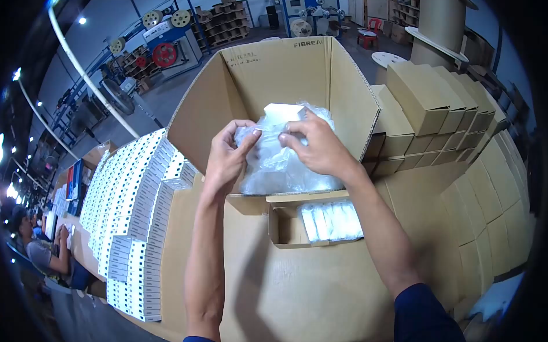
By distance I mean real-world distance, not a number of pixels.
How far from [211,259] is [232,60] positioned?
46.0 cm

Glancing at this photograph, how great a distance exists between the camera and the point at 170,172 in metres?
0.58

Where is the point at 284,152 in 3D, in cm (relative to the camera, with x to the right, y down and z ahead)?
(1.9, -3.2, 31.4)

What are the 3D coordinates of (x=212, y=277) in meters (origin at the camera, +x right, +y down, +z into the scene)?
(-0.103, 0.183, 0.252)

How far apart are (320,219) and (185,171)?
48.0cm

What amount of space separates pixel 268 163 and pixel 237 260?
1.050 ft

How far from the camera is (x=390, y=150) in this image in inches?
17.30

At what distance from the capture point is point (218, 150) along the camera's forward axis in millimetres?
276

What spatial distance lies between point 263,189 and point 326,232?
190mm

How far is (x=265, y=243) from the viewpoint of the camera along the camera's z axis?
480mm

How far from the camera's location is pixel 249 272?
438 millimetres

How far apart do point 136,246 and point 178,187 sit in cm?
28.7

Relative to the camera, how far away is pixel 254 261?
454 mm

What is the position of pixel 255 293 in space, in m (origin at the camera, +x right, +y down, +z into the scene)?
(-0.049, 0.340, 0.406)

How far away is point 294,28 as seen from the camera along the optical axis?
8.905 ft

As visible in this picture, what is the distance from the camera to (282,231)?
495 millimetres

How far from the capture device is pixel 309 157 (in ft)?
0.86

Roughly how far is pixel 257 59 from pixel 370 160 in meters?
0.42
